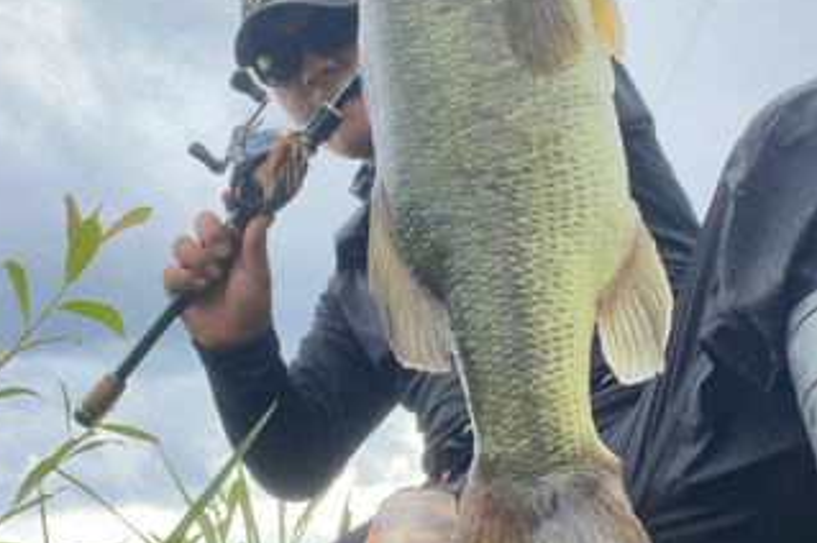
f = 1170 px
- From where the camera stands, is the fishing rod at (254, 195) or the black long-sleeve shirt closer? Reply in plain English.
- From the camera's viewpoint, the closer of the fishing rod at (254, 195) and the black long-sleeve shirt is the fishing rod.
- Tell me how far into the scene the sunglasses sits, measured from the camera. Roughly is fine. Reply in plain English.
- From the viewpoint of this photo, the sunglasses is 1.2 m away.
